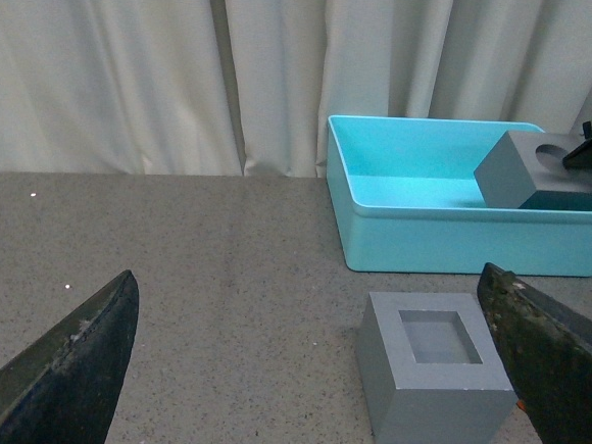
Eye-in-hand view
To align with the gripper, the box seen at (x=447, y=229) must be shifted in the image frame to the left.
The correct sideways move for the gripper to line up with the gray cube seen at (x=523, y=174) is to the right.
